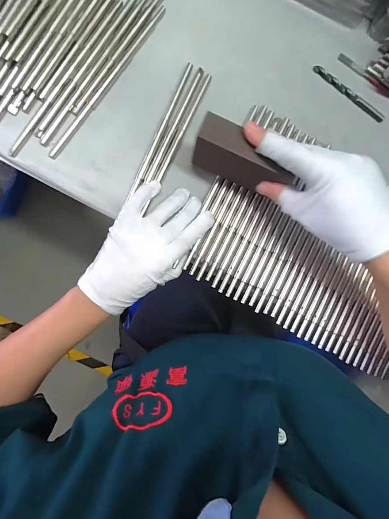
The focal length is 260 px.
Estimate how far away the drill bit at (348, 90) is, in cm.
31.7
